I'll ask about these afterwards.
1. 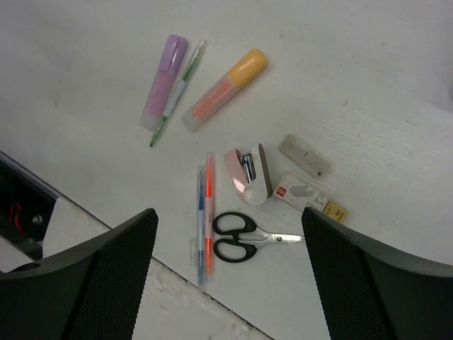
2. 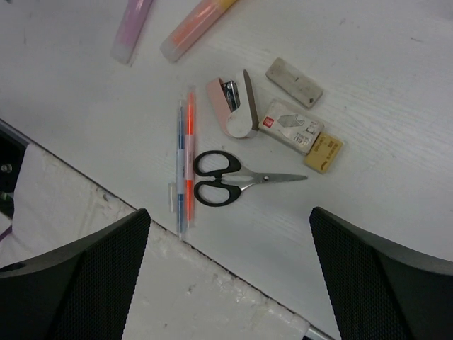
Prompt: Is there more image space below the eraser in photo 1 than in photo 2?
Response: No.

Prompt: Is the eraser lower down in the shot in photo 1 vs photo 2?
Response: Yes.

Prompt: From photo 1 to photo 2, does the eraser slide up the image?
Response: Yes.

